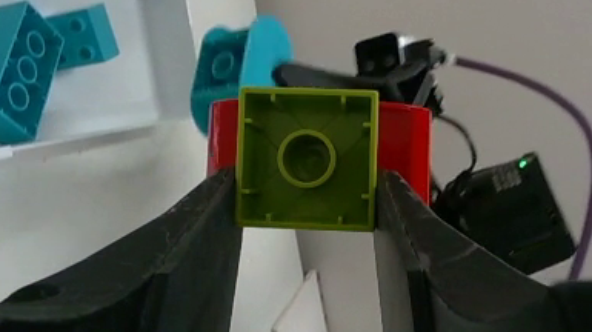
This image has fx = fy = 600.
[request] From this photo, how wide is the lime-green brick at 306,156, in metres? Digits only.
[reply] 0.031
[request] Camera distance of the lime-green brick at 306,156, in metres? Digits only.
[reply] 0.142
